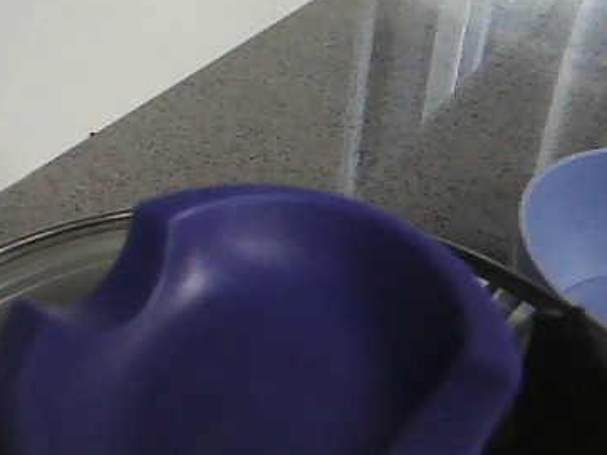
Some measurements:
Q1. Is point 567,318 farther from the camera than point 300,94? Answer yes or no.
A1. no

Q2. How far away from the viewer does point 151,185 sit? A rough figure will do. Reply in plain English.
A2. The image puts point 151,185 at a depth of 44 cm.

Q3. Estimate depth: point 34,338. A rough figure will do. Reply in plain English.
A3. The depth of point 34,338 is 10 cm.

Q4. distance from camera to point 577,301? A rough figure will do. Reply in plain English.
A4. Point 577,301 lies at roughly 39 cm from the camera.

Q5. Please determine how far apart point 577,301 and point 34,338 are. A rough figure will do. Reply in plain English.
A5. Taking depth into account, point 577,301 and point 34,338 are 33 cm apart.

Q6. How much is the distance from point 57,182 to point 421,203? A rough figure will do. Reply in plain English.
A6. A straight line from point 57,182 to point 421,203 would be 20 cm long.

